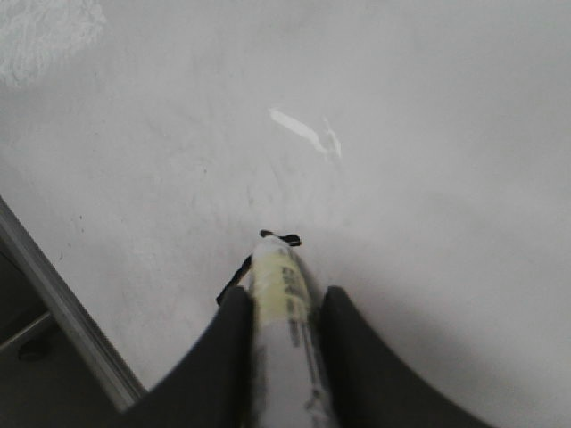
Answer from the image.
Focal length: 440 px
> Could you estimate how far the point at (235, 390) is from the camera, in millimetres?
71
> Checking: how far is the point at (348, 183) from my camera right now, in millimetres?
160
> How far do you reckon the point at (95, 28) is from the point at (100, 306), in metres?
0.154
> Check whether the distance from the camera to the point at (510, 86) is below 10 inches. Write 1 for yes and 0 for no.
1
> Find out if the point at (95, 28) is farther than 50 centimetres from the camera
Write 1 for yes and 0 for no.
0
